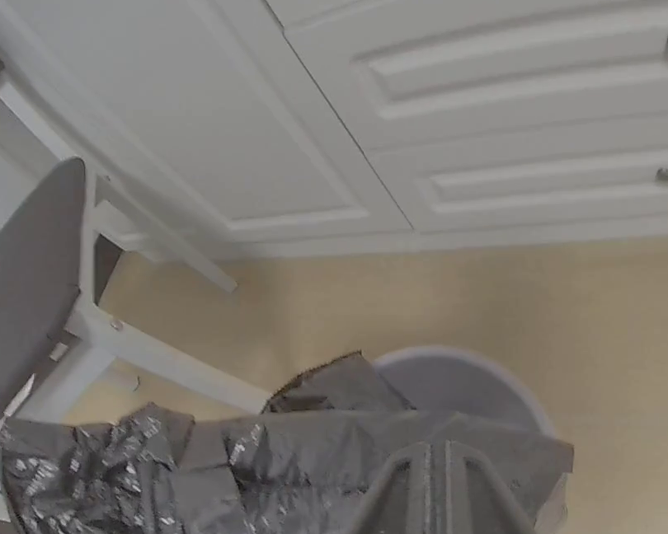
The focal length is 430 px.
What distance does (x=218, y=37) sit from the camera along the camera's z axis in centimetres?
41.5

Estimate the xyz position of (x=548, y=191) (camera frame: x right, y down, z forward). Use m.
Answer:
(0.270, -0.094, 0.490)

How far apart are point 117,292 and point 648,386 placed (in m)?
1.257

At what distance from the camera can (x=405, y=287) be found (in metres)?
0.708

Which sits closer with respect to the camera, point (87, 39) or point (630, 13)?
point (630, 13)

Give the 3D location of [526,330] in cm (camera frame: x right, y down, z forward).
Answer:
(26.8, 9.4, 56.1)

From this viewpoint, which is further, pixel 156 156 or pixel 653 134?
pixel 156 156

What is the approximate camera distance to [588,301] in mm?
531

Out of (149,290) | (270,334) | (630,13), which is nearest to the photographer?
(630,13)

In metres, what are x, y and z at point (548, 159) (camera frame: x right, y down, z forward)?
(0.245, -0.123, 0.439)

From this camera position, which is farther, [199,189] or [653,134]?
[199,189]

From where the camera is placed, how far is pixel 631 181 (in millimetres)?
427

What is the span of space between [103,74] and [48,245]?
235 mm

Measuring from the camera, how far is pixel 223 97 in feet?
1.630

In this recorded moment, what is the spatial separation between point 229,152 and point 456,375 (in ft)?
1.396

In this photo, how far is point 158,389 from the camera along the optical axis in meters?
0.903

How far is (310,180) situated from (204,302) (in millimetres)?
483

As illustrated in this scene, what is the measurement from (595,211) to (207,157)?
55.4 cm

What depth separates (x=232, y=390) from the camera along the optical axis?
21.18 inches

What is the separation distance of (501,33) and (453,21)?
44 mm

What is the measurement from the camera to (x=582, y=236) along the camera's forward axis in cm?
55.7

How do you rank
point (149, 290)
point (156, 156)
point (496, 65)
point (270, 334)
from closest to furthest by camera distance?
point (496, 65) < point (156, 156) < point (270, 334) < point (149, 290)

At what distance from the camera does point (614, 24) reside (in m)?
0.270
